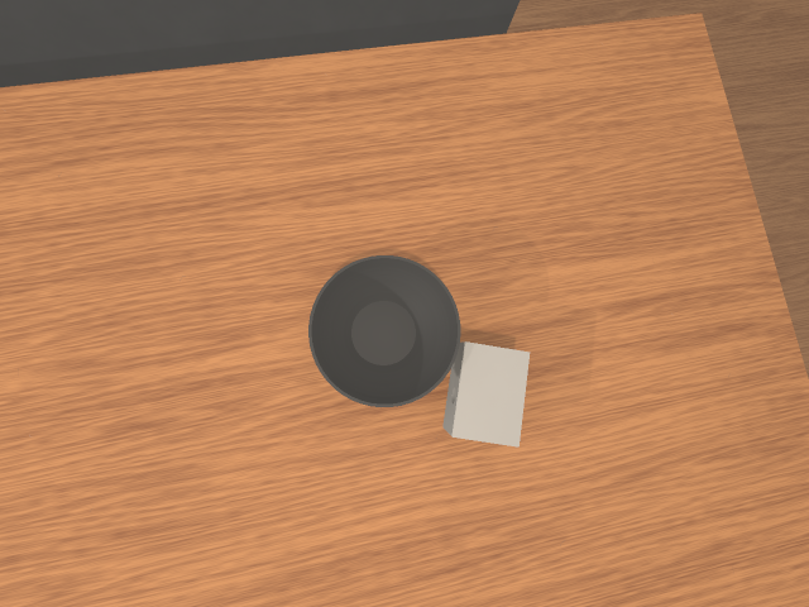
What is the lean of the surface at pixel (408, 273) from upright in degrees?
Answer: approx. 27°
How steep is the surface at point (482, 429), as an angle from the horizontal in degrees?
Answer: approx. 0°
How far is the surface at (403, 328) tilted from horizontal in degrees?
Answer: approx. 0°
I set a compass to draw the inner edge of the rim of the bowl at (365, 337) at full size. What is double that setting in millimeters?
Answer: approx. 90 mm
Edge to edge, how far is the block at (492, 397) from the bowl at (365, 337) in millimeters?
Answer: approx. 6 mm
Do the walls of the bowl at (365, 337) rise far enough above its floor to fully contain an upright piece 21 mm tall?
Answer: yes
